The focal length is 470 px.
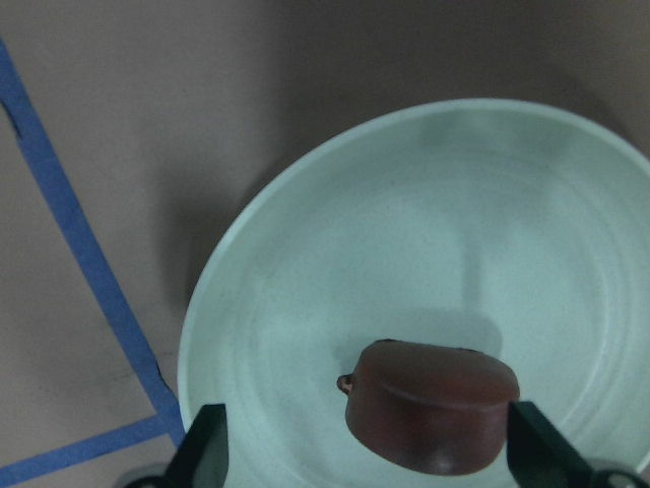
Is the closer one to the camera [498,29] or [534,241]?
[498,29]

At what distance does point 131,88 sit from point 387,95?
86mm

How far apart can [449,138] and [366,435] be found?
0.109 meters

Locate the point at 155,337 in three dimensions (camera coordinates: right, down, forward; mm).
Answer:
(-67, 36, 182)

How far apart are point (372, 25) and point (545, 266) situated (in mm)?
114

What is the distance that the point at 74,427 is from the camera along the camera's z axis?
0.625ft

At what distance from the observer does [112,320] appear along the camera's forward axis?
178 millimetres

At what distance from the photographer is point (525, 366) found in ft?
0.663

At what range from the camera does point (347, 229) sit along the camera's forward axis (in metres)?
0.175

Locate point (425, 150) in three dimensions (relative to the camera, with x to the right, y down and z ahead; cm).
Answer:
(3.4, -3.2, 16.5)

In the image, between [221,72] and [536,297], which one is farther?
[536,297]

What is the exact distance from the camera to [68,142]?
0.158 metres

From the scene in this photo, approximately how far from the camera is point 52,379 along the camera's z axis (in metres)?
0.183

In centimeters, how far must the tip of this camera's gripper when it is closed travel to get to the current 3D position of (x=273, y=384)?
4.5

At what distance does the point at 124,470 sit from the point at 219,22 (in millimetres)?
182

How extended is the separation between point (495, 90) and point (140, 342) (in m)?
0.162

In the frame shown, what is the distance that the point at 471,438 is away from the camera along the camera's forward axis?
159 mm

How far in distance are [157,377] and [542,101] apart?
0.181 metres

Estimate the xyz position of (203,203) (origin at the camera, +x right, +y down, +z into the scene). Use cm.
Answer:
(-4.5, -1.4, 16.8)

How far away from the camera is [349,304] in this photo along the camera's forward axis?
0.606ft

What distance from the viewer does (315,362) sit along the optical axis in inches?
7.50

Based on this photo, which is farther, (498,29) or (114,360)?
(114,360)

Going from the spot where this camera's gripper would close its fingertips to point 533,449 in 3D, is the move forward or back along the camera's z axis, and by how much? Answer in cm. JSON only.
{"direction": "back", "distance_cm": 3.3}

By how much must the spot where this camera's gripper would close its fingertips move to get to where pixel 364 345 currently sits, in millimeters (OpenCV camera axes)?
(2, -17, 30)

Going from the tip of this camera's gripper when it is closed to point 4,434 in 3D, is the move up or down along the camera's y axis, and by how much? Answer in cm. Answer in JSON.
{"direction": "down", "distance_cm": 1.9}
